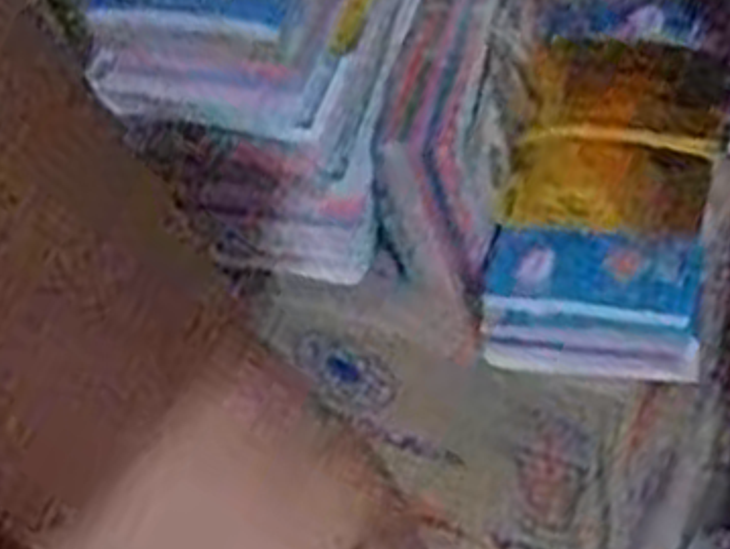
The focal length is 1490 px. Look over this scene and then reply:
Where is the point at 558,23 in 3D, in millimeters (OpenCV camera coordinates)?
(72, -93, 564)

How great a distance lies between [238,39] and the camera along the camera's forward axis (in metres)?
0.425

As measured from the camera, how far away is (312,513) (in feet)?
1.001

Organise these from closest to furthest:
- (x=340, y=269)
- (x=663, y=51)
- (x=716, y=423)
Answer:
(x=340, y=269), (x=663, y=51), (x=716, y=423)

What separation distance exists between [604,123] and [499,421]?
0.107 meters

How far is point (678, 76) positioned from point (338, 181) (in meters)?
0.152

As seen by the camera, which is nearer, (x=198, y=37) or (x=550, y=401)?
(x=198, y=37)

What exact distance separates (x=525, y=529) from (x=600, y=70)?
0.168m

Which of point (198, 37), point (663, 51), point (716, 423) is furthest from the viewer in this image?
point (716, 423)

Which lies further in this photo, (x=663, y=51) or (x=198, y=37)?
(x=663, y=51)

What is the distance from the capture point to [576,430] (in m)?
0.490

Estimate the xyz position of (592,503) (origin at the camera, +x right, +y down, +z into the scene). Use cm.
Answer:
(7.9, 8.0, 51.7)

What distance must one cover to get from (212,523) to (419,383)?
20.2 centimetres

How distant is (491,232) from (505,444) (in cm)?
7.8

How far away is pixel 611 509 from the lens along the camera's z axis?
0.519m

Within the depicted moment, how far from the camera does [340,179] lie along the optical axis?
444 mm

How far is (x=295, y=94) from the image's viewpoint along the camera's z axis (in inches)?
16.90

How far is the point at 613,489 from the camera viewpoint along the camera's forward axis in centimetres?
50.8

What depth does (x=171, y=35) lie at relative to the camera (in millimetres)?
430

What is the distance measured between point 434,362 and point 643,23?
0.149m

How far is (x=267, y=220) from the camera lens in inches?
18.50

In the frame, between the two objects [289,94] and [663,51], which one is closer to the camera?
[289,94]

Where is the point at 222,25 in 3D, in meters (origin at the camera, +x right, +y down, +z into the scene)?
(-0.040, -0.069, 0.422)
